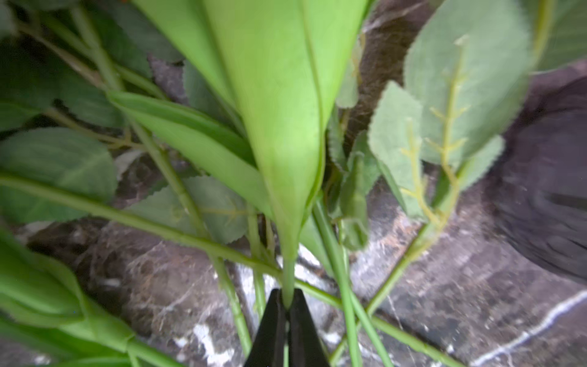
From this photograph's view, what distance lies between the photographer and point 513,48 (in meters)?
0.070

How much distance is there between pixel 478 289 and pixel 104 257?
225mm

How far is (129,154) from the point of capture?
0.305 feet

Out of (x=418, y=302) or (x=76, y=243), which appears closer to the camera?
(x=76, y=243)

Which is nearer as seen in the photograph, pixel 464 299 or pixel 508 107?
pixel 508 107

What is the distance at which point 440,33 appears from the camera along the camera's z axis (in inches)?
2.89

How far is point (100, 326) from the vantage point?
0.101m

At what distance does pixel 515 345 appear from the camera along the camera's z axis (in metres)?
0.155

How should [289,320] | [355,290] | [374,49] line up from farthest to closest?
[355,290] > [374,49] > [289,320]

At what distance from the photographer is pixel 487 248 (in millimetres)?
132

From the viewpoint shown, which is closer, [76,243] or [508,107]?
[508,107]

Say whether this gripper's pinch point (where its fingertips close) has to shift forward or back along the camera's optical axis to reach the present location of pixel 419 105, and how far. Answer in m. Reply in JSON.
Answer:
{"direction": "back", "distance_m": 0.018}

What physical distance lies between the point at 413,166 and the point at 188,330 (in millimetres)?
139

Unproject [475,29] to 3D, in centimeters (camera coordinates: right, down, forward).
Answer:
(6.5, -4.9, 7.0)

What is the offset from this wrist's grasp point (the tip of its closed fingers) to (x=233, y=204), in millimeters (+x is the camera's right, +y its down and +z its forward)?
(-25, -41, 2)

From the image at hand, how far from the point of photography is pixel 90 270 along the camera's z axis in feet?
0.334

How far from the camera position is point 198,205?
94 mm

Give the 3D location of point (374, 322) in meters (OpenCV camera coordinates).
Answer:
(0.055, 0.082, 0.129)

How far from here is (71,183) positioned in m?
0.076

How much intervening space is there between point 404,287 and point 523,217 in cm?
7.7

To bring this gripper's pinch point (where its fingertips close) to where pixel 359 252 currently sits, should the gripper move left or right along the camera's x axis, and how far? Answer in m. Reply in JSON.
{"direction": "right", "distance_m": 0.042}

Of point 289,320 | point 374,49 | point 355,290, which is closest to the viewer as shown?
point 289,320

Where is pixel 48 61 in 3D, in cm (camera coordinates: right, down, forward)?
(-8.4, -4.0, 7.2)

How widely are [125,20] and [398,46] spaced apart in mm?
116

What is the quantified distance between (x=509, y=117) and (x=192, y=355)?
18.4 centimetres

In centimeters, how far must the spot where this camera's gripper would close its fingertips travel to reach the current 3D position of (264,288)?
2.0
